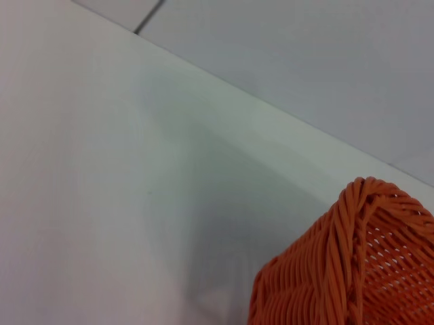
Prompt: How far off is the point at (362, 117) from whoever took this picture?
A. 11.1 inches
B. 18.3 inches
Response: B

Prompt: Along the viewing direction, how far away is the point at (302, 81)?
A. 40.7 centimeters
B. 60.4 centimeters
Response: A

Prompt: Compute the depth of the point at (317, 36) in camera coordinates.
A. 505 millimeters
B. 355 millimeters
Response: B

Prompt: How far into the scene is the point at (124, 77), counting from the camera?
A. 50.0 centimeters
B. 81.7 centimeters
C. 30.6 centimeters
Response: C

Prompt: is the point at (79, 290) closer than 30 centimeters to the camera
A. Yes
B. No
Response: A

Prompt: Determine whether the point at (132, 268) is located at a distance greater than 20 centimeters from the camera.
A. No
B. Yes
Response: B

